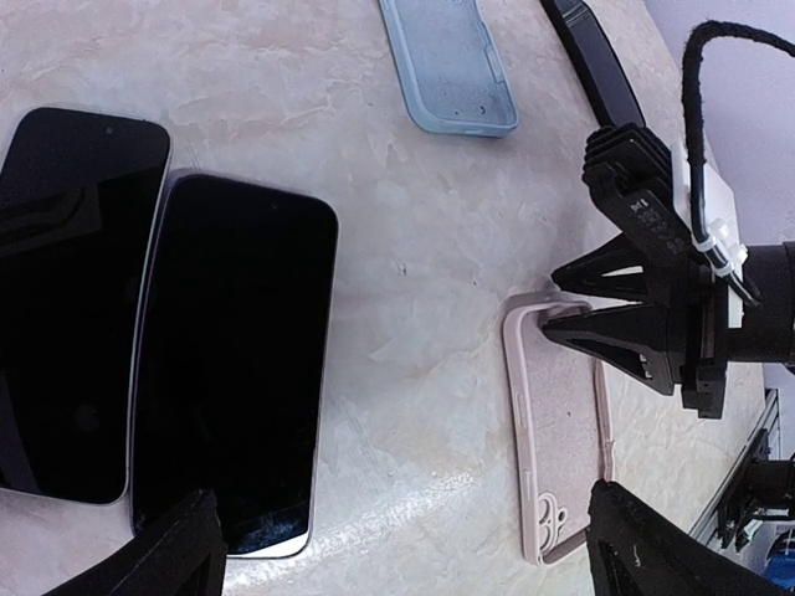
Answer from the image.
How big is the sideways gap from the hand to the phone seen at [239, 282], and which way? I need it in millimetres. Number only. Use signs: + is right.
-60

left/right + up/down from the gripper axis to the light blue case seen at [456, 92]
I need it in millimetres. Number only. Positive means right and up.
(33, 92)

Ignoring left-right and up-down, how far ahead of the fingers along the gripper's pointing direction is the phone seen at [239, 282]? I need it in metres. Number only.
0.082

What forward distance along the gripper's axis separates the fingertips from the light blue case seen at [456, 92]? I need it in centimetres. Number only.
20.3

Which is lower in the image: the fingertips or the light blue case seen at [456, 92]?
the fingertips

